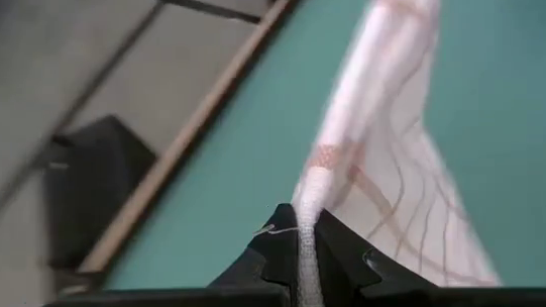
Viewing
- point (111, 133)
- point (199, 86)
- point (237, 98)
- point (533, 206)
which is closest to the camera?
point (533, 206)

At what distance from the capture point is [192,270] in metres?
0.411

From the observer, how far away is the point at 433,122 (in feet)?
1.457

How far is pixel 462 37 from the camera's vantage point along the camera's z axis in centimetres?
49.9

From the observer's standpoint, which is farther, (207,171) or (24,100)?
(24,100)

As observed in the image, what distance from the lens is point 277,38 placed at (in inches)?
22.55

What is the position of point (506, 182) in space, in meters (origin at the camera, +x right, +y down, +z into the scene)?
(0.281, 0.035, 0.391)

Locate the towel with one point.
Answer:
[389, 163]

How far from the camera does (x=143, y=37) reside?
5.769 feet

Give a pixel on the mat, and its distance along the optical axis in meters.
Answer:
(511, 132), 0.418 meters

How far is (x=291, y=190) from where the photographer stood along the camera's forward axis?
439mm

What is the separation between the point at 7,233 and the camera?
1371mm

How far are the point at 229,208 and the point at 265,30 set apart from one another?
32.7 cm

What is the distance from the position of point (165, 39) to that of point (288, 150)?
150.5 centimetres

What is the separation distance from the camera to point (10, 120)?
1657 mm

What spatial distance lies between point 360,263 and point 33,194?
69.37 inches

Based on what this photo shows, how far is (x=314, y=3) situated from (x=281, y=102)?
0.219 m

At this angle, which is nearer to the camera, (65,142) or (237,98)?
(237,98)

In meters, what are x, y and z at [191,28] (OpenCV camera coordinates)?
(-0.428, -0.651, 1.726)
